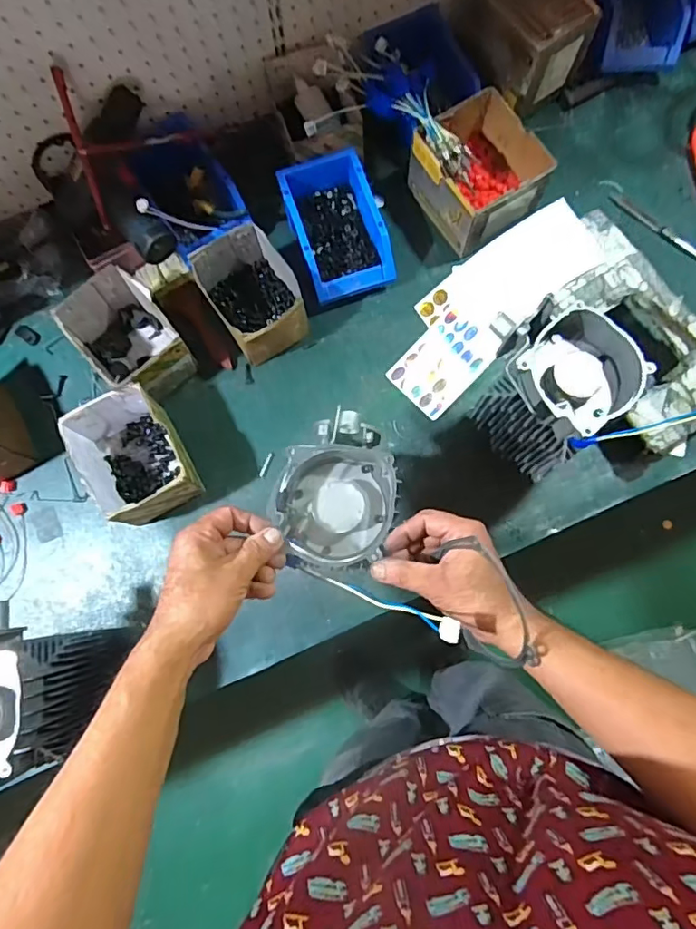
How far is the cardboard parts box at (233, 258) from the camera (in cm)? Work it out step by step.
Endpoints: (219, 237), (291, 347)
True span ≈ 17.9 cm
Apparent span = sqrt((291 - 219)^2 + (347 - 237)^2) = 131 px
Focal length ≈ 540 px
Distance from the camera = focal length * true span / apparent span = 540 * 17.9 / 131 = 73.8 cm
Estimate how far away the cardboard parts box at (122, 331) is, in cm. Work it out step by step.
Endpoints: (83, 282), (171, 391)
True span ≈ 18.6 cm
Apparent span = sqrt((171 - 83)^2 + (391 - 282)^2) = 140 px
Distance from the camera = focal length * true span / apparent span = 540 * 18.6 / 140 = 71.7 cm
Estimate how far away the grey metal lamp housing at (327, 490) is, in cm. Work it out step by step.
Endpoints: (341, 410), (341, 570)
True span ≈ 15.8 cm
Apparent span = 570 - 410 = 160 px
Distance from the camera = focal length * true span / apparent span = 540 * 15.8 / 160 = 53.3 cm
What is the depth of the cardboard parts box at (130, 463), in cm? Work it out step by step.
Endpoints: (97, 397), (160, 519)
True span ≈ 17.5 cm
Apparent span = sqrt((160 - 97)^2 + (519 - 397)^2) = 137 px
Distance from the camera = focal length * true span / apparent span = 540 * 17.5 / 137 = 69.0 cm
